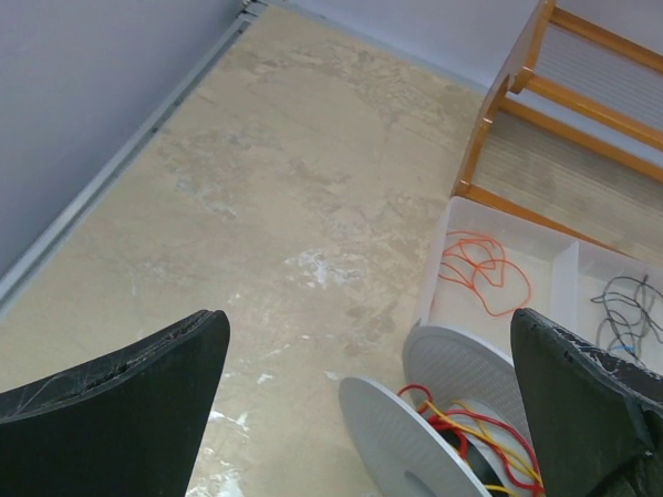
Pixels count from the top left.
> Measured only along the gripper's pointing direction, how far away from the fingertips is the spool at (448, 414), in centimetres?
About 4 cm.
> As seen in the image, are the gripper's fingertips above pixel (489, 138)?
No.
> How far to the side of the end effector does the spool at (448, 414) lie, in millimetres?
Close to 45 mm right.
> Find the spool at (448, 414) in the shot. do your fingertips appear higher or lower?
The fingertips are higher in the shot.
